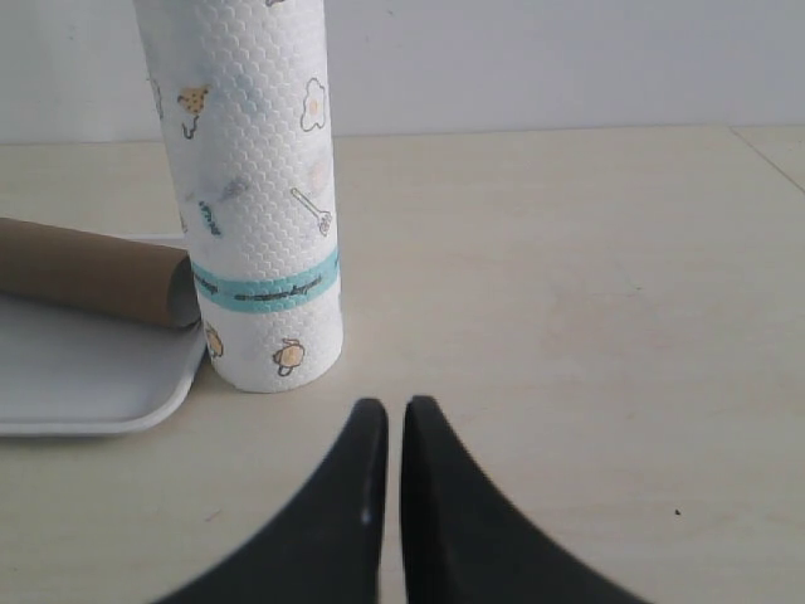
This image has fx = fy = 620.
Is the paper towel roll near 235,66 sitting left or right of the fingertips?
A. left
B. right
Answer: A
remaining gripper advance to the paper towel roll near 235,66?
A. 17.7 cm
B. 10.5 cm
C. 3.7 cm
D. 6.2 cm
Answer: A
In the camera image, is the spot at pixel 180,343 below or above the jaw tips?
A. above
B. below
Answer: A
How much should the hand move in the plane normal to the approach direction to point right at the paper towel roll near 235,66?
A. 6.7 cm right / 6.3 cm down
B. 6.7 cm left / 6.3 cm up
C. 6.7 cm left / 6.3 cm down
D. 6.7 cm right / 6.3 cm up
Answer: B
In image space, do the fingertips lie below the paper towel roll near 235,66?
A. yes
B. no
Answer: A
